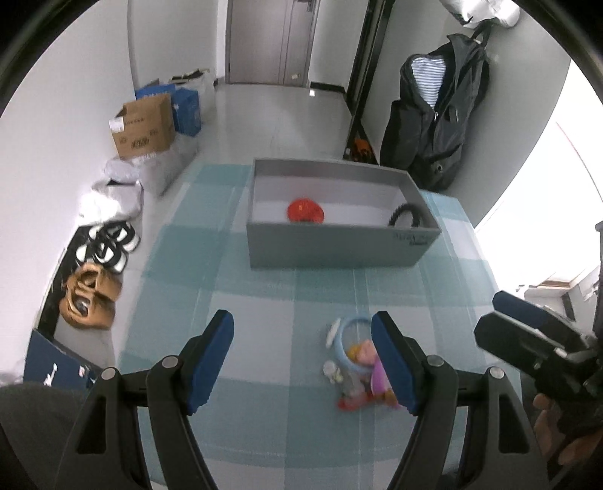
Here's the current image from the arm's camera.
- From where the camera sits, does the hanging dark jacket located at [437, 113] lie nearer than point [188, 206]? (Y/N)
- N
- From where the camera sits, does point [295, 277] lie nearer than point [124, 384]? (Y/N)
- N
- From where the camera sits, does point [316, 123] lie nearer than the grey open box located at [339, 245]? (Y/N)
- N
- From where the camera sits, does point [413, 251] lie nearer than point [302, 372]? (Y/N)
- N
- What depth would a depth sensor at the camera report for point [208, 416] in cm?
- ~13.7 cm
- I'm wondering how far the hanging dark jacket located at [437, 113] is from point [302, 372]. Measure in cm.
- ~54.1 cm
